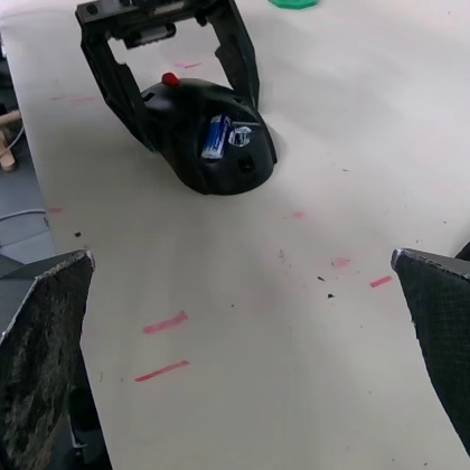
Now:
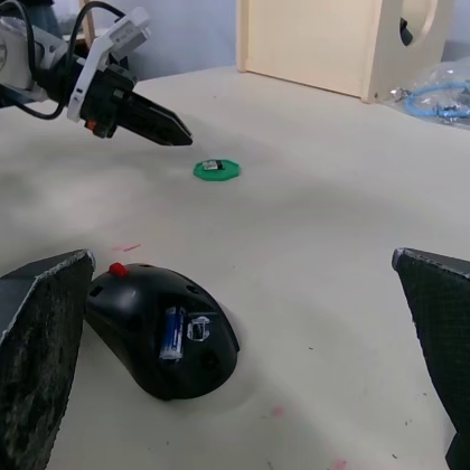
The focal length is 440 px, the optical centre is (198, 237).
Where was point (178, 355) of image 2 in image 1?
[218, 155]
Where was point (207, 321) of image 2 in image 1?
[249, 131]
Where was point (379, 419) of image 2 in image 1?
[392, 233]
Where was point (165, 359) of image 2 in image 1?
[205, 158]
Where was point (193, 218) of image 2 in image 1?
[259, 43]
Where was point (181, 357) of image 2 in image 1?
[221, 158]
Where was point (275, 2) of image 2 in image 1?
out of view
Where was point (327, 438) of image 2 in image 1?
[338, 240]
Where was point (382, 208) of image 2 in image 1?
[468, 49]
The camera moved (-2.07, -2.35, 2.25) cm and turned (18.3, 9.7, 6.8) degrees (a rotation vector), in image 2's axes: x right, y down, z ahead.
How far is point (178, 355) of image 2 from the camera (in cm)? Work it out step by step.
Same point in image 1: (218, 155)
Lens distortion: small
With the camera's turn undone = (218, 155) rotated by (-18.3, -9.7, -6.8) degrees = (141, 299)
Shift in y = 299 - 355 = -56 px
Pixels from centre = 299 - 237 = 62 px
Depth = (focal length * move down - pixels from centre * move ahead) / shift = (440 * (-2.35) - 62 * 2.25) / (-56) = (-1034 - 139.5) / (-56) = -1173.5 / (-56) = 21.0 cm
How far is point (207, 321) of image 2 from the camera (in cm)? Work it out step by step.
Same point in image 1: (249, 131)
Lens distortion: small
With the camera's turn undone = (249, 131) rotated by (-18.3, -9.7, -6.8) degrees = (169, 273)
Shift in y = 273 - 321 = -48 px
Pixels from centre = 273 - 237 = 36 px
Depth = (focal length * move down - pixels from centre * move ahead) / shift = (440 * (-2.35) - 36 * 2.25) / (-48) = (-1034 - 81) / (-48) = -1115 / (-48) = 23.2 cm
